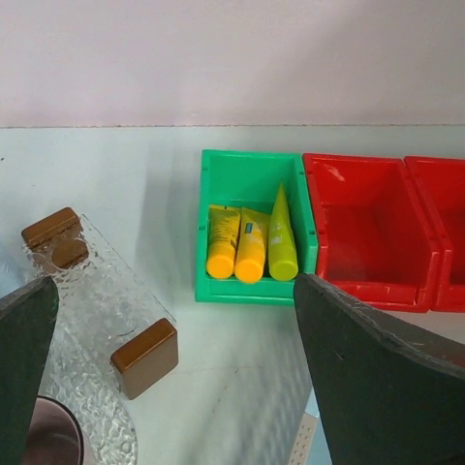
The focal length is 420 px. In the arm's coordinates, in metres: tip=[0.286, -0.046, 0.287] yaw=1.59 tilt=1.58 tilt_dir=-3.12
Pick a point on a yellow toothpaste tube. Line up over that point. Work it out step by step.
Yellow toothpaste tube: pixel (225, 215)
Where the gripper would land: (181, 463)
Gap right in the picture ≈ 0.056 m
Gap up in the picture ≈ 0.268 m
Picture right, in the arm's axes = (cos(yaw), sin(yaw)) = (cos(1.59), sin(1.59)) = (-0.019, 1.000)
Picture up, in the arm's axes = (-sin(yaw), cos(yaw)) = (-1.000, -0.019)
Move = gap right * picture right + gap up * picture up = 0.056 * (-0.019, 1.000) + 0.268 * (-1.000, -0.019) = (-0.269, 0.051) m
Target = tip + move = (0.286, -0.046) + (-0.269, 0.051) = (0.017, 0.005) m
Distance to move = sqrt((-0.269)^2 + 0.051^2) = 0.274 m
Lined up to begin with (within 0.02 m)? 0.274 >= 0.02, so no
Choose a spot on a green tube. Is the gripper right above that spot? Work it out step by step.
Green tube: pixel (282, 256)
Where the gripper would land: (181, 463)
Gap right in the picture ≈ 0.103 m
Gap up in the picture ≈ 0.173 m
Picture right, in the arm's axes = (cos(yaw), sin(yaw)) = (cos(1.59), sin(1.59)) = (-0.019, 1.000)
Picture up, in the arm's axes = (-sin(yaw), cos(yaw)) = (-1.000, -0.019)
Move = gap right * picture right + gap up * picture up = 0.103 * (-0.019, 1.000) + 0.173 * (-1.000, -0.019) = (-0.175, 0.100) m
Target = tip + move = (0.286, -0.046) + (-0.175, 0.100) = (0.111, 0.054) m
Distance to move = sqrt((-0.175)^2 + 0.100^2) = 0.202 m
Lined up (within 0.02 m)? 0.202 >= 0.02, so no
